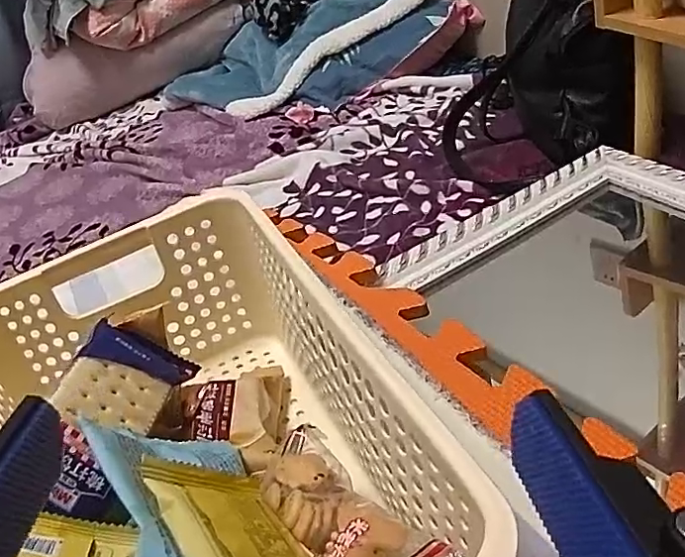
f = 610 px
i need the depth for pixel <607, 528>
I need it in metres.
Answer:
0.081
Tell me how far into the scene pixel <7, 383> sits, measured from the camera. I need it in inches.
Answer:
13.1
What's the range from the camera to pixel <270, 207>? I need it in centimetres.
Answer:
77.3
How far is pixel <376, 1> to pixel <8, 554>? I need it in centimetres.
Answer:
113.2
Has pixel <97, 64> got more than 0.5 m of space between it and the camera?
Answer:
yes
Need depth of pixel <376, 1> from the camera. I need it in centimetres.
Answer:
105.8
